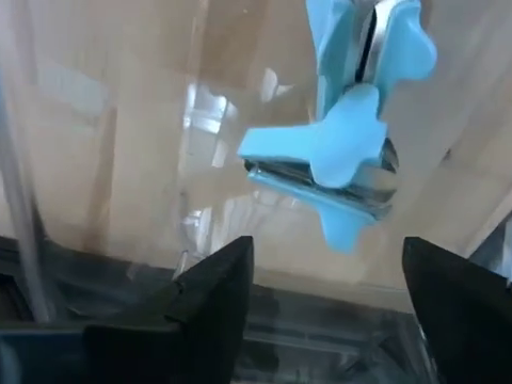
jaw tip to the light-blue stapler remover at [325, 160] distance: 3.2 cm
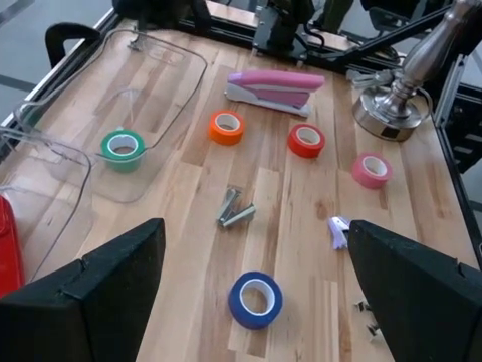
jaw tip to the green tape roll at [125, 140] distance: 41.6 cm
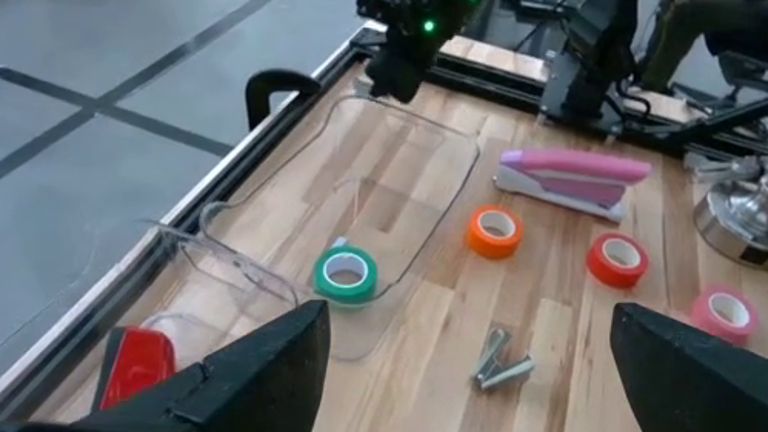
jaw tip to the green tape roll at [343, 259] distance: 39.5 cm
